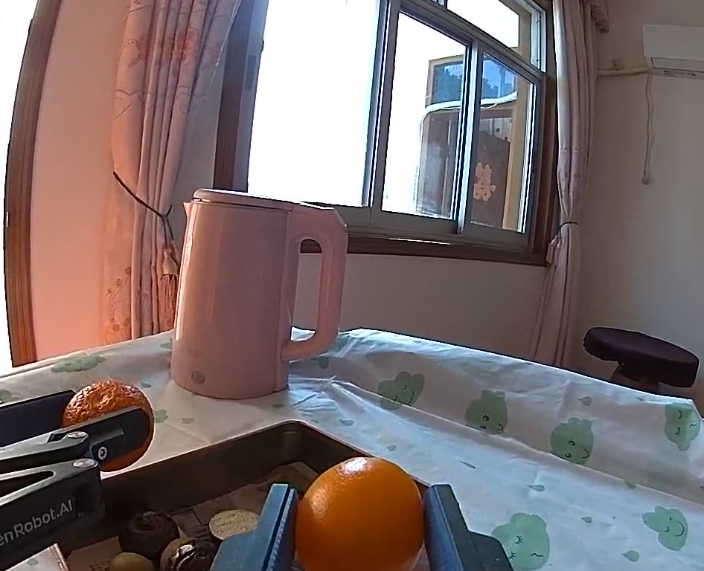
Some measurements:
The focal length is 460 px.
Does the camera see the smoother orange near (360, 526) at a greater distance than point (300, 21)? no
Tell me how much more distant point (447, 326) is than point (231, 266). approximately 142.2 centimeters
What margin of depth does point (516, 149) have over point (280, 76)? approximately 89.4 centimeters
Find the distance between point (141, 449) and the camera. approximately 17.3 centimeters
